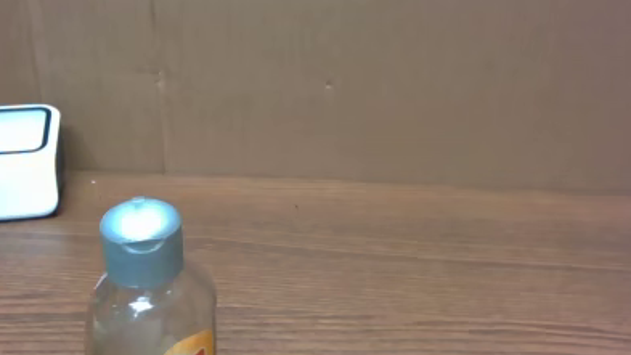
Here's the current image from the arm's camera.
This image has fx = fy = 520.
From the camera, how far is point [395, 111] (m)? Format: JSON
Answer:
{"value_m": 0.606}
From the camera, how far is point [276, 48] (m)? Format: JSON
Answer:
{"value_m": 0.576}
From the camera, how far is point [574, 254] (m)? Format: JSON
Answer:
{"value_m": 0.510}
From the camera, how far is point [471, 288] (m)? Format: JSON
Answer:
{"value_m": 0.447}
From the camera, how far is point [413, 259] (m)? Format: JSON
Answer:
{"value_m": 0.484}
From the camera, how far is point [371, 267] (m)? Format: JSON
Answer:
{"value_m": 0.468}
